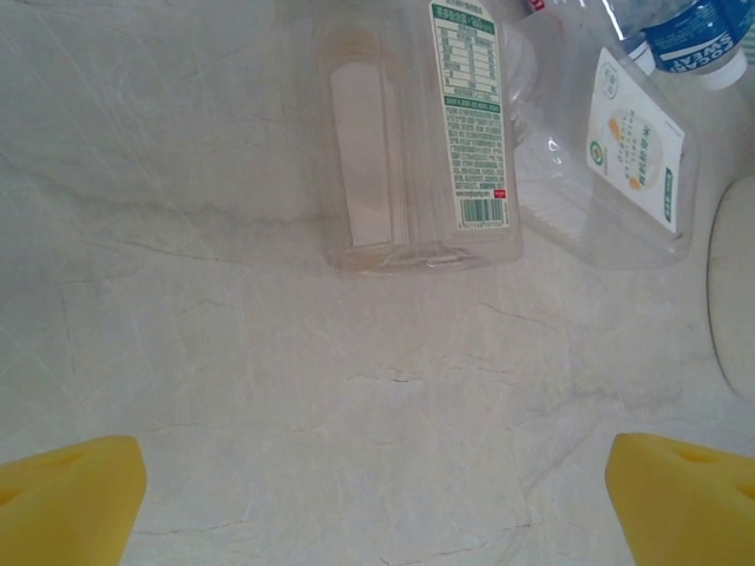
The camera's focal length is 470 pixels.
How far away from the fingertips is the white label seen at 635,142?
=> 21.3 centimetres
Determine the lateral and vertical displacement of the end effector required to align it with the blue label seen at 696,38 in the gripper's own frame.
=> 20.7 centimetres right and 8.5 centimetres up
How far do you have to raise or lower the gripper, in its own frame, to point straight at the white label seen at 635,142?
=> 3.6 centimetres up
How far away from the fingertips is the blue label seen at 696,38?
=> 34.4 centimetres
